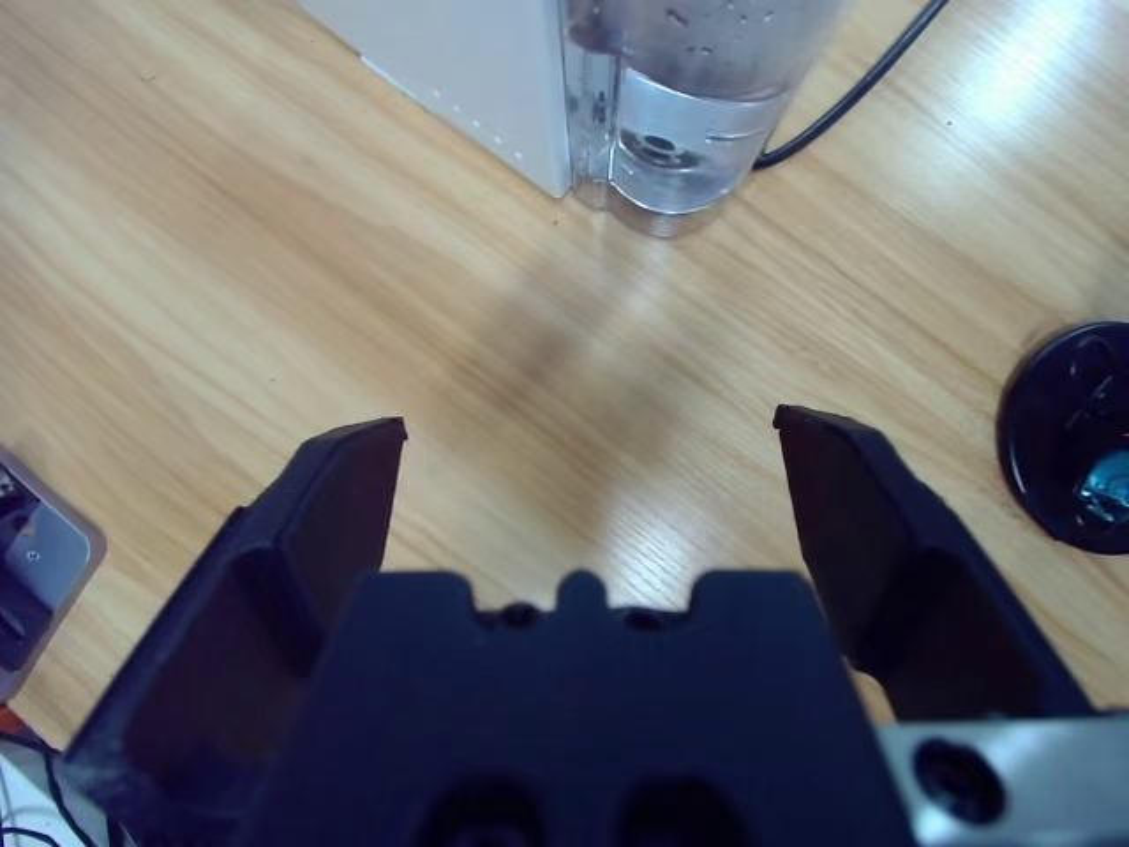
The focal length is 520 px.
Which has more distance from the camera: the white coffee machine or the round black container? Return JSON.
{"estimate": "round black container"}

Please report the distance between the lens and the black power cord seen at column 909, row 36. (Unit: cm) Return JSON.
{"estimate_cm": 25.1}

